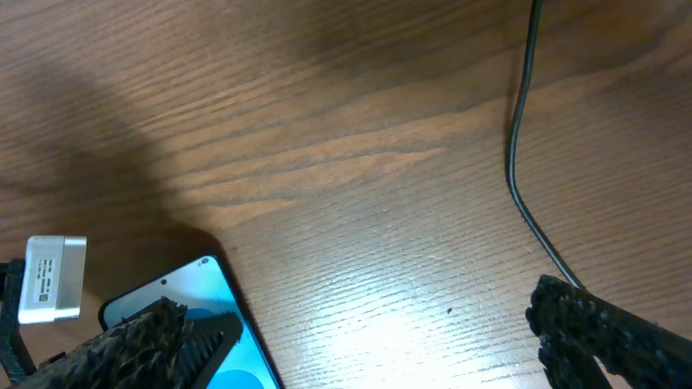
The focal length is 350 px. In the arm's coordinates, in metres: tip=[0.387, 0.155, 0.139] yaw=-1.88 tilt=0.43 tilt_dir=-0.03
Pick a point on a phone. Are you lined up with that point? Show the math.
Phone: pixel (198, 285)
Going straight down, the gripper lands at: (370, 239)
Error right in the image ≈ -0.113 m
Error up in the image ≈ -0.030 m
Image right, in the arm's axes = (cos(yaw), sin(yaw)) = (cos(-1.88), sin(-1.88)) = (-0.304, -0.953)
Image up, in the arm's axes = (-sin(yaw), cos(yaw)) = (0.953, -0.304)
Move = error right · image right + error up · image up = -0.113 · (-0.304, -0.953) + (-0.030) · (0.953, -0.304) = (0.006, 0.117) m
New position = tip + move = (0.387, 0.155) + (0.006, 0.117) = (0.393, 0.272) m
Length of the move = √(0.006² + 0.117²) = 0.117 m
Lined up (within 0.02 m)? 0.117 ≥ 0.02, so no
